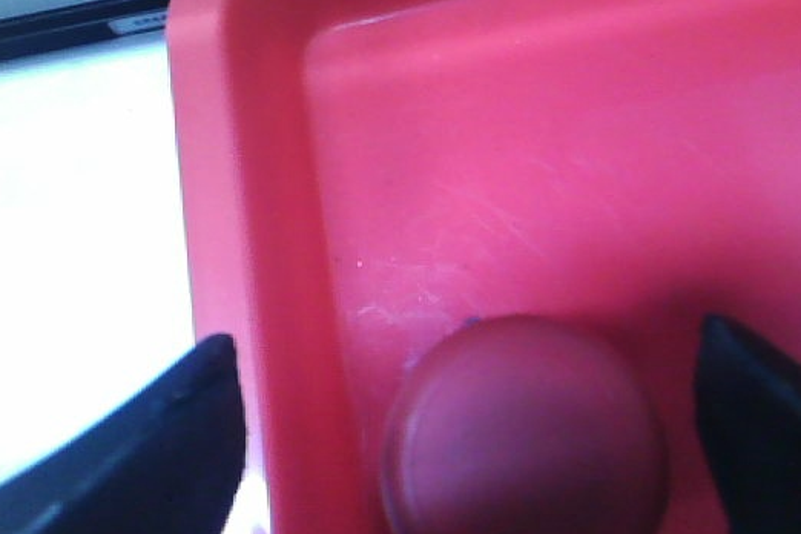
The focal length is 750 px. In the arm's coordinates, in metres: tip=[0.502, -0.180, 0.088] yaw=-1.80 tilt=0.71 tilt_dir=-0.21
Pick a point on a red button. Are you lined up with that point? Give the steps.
Red button: at (524, 441)
Spot straight below the gripper: (481, 384)
Error right in the picture: about 0.005 m
Error up in the picture: about -0.009 m
Picture right, in the arm's axes = (cos(yaw), sin(yaw)) = (cos(-1.80), sin(-1.80)) = (-0.227, -0.974)
Picture up, in the arm's axes = (-sin(yaw), cos(yaw)) = (0.974, -0.227)
Move = error right * picture right + error up * picture up = 0.005 * (-0.227, -0.974) + (-0.009) * (0.974, -0.227) = (-0.010, -0.003) m
New position = tip + move = (0.502, -0.180) + (-0.010, -0.003) = (0.492, -0.183) m
Distance to move = sqrt((-0.010)^2 + (-0.003)^2) = 0.010 m
Lined up (within 0.02 m)? 0.010 < 0.02, so yes
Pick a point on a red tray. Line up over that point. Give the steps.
Red tray: at (620, 120)
Spot straight below the gripper: (481, 384)
Error right in the picture: about 0.036 m
Error up in the picture: about 0.068 m
Picture right, in the arm's axes = (cos(yaw), sin(yaw)) = (cos(-1.80), sin(-1.80)) = (-0.227, -0.974)
Picture up, in the arm's axes = (-sin(yaw), cos(yaw)) = (0.974, -0.227)
Move = error right * picture right + error up * picture up = 0.036 * (-0.227, -0.974) + 0.068 * (0.974, -0.227) = (0.058, -0.051) m
New position = tip + move = (0.502, -0.180) + (0.058, -0.051) = (0.560, -0.231) m
Distance to move = sqrt(0.058^2 + (-0.051)^2) = 0.077 m
Lined up before the move (within 0.02 m)? 0.077 >= 0.02, so no
